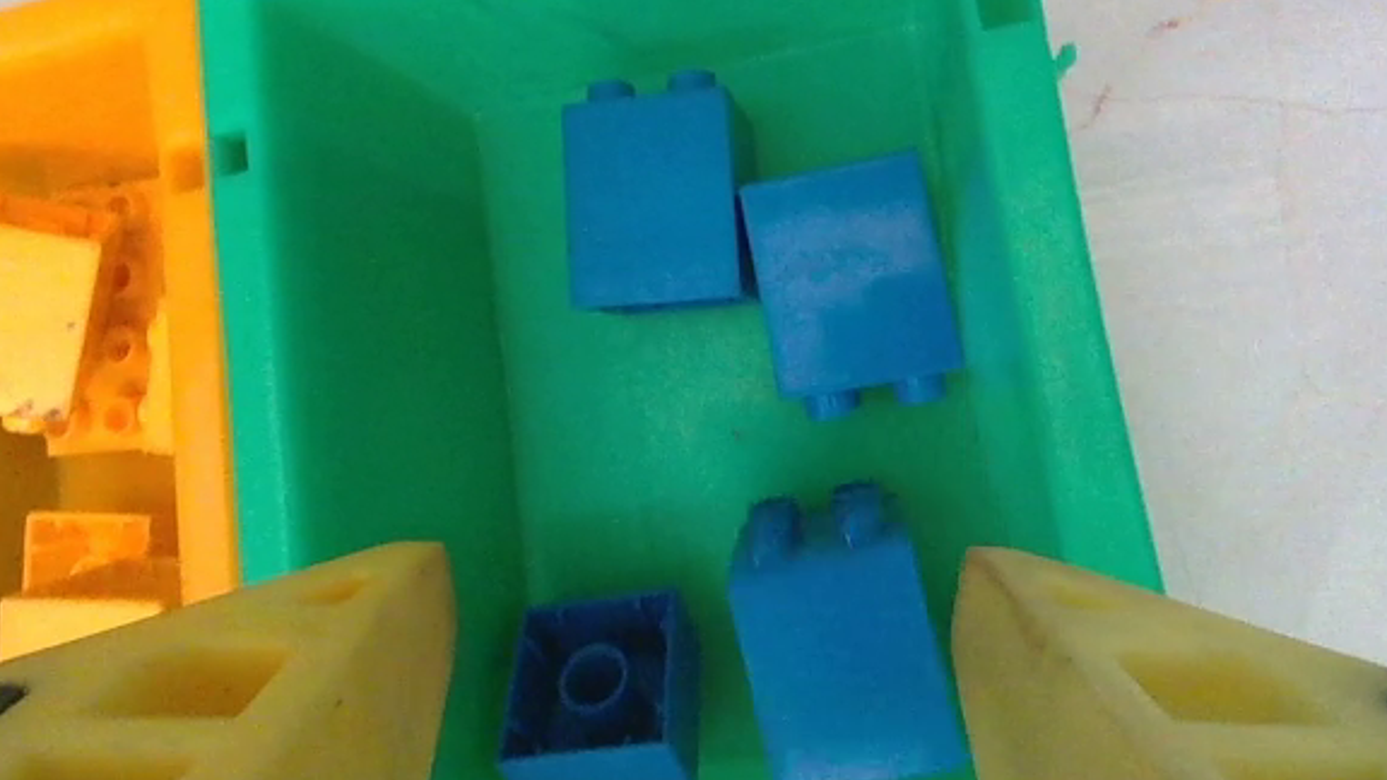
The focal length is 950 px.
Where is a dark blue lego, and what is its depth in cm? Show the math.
Pixel: (843, 239)
Opposite edges: (828, 170), (872, 385)
Apparent size = √((872 − 828)² + (385 − 170)²) = 219 px
Real size ≈ 3.8 cm
Distance from the camera = focal length × real size / apparent size = 950 × 3.8 / 219 = 16.5 cm
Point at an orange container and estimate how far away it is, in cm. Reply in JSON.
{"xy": [61, 97], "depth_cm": 16.9}
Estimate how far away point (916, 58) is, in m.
0.191
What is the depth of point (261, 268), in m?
0.137
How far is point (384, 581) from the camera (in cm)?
8.1
